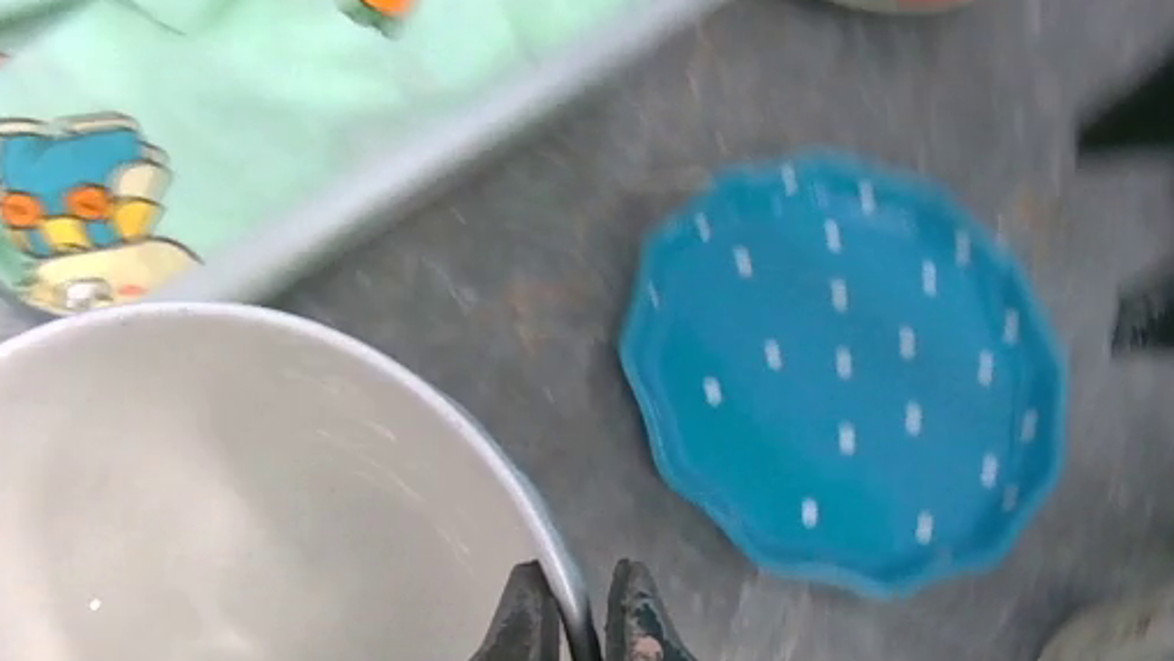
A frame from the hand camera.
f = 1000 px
the blue dotted scalloped plate at column 840, row 357 measured width: 8 inches.
viewer distance to the white bowl at column 165, row 546: 6 inches.
